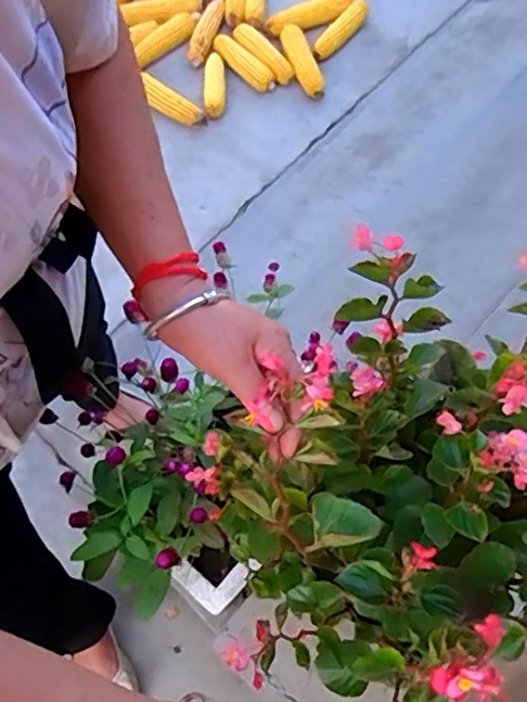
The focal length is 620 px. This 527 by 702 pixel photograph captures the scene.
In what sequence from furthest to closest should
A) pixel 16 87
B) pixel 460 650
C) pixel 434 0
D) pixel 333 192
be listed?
pixel 434 0 > pixel 333 192 > pixel 460 650 > pixel 16 87

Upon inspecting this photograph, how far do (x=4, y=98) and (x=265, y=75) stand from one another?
5.028ft

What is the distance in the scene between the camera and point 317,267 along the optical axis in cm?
143.7

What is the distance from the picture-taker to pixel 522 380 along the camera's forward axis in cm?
45.9

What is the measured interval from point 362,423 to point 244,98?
1.345m

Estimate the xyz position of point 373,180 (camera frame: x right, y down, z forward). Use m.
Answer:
(0.271, -0.416, 1.550)

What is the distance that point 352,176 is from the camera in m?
1.573

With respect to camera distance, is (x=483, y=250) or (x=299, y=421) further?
(x=483, y=250)

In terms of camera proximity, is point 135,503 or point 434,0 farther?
point 434,0

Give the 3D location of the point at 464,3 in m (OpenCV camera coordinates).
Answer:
(0.565, -0.970, 1.791)

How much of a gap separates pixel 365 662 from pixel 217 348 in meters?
0.241

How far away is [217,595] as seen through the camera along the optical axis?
89.3 centimetres

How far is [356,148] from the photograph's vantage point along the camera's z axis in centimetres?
161.3

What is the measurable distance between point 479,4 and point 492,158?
60.7cm

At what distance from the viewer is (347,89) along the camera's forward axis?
1682 mm

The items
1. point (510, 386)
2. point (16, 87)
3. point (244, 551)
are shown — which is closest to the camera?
point (16, 87)

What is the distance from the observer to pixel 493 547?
0.523 metres

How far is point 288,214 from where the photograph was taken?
4.998ft

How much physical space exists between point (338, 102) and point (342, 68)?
0.373 ft

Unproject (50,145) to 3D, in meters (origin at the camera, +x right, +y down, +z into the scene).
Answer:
(-0.095, -0.091, 0.287)

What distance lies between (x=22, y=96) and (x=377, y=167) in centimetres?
140.0

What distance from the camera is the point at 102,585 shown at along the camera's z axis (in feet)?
3.481

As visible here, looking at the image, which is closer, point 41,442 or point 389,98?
point 41,442
